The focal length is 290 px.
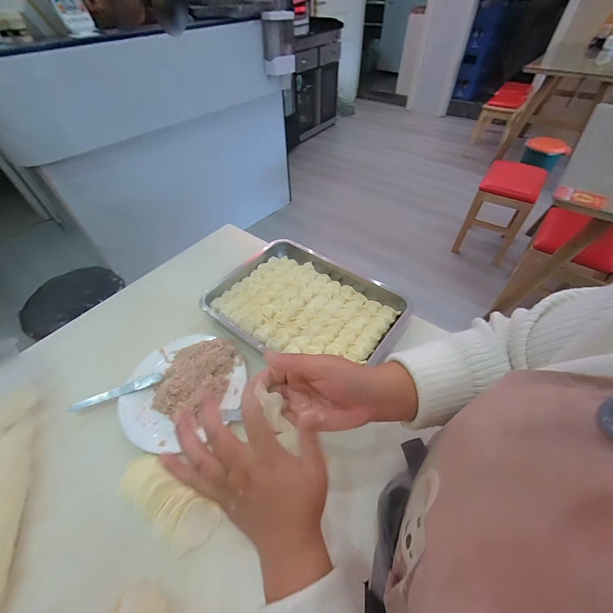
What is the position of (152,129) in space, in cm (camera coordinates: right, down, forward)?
(-75.9, -86.9, 142.5)

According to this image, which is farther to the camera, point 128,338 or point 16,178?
point 16,178

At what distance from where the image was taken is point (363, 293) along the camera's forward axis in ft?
2.225

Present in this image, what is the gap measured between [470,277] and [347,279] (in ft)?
4.923

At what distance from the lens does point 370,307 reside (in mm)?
640

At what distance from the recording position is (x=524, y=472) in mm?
181

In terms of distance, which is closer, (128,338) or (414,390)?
(414,390)

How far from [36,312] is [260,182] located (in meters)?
1.573

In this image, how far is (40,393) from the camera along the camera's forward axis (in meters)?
0.541

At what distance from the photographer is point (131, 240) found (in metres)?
1.605

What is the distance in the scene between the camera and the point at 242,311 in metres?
0.642

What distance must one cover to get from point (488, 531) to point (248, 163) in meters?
2.123

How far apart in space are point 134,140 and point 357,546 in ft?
5.873

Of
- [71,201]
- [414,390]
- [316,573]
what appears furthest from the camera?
[71,201]

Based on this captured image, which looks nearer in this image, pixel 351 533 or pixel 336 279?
pixel 351 533

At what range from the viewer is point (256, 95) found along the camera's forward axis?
63.34 inches

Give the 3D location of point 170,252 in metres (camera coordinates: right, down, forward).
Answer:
(-0.843, -0.339, 1.802)

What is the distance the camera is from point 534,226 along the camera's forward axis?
218.2cm

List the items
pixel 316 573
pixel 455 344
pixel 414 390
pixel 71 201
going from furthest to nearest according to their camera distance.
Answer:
1. pixel 71 201
2. pixel 455 344
3. pixel 414 390
4. pixel 316 573

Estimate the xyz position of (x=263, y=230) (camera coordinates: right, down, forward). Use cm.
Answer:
(-34.5, -61.1, 232.8)

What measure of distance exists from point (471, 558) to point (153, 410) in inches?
20.21

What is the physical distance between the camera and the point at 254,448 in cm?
24.5

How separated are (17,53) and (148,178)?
610mm
